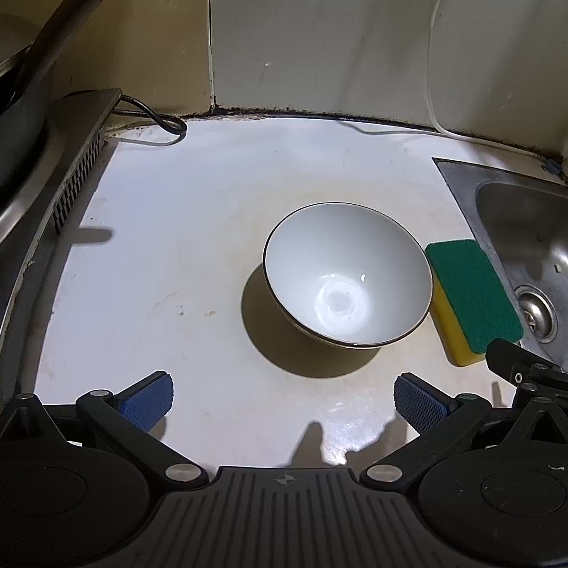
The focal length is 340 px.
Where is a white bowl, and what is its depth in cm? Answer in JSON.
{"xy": [346, 273], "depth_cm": 27.7}
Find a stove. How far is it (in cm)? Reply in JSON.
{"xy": [14, 248], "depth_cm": 18.5}
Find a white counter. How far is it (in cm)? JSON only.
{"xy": [197, 229], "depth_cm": 31.0}
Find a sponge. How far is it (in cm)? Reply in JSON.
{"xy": [470, 300], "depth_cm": 25.6}
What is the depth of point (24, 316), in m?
0.209
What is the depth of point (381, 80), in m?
0.382
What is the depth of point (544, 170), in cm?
45.2
